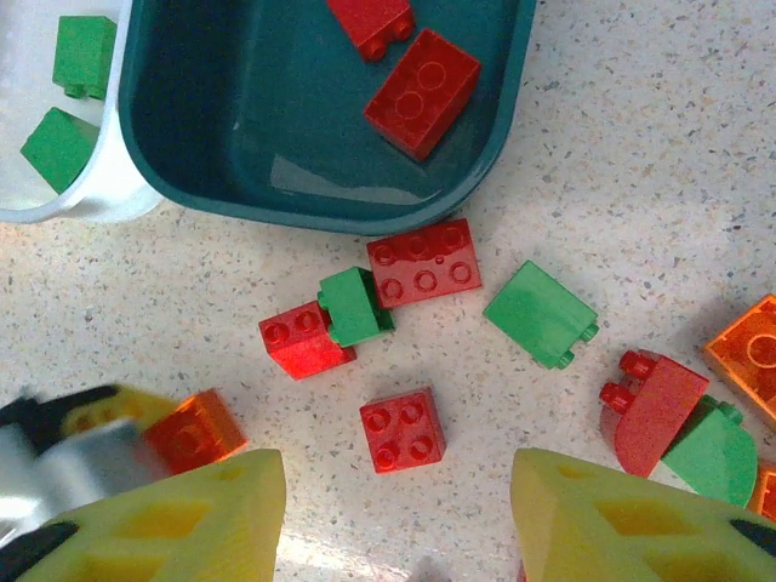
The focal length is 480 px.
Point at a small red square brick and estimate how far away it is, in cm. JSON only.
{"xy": [403, 431], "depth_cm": 21.5}
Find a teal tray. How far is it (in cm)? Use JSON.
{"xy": [505, 121], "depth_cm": 16.2}
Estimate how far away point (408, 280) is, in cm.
21.7
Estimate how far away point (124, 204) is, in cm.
23.8
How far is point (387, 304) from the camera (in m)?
0.218
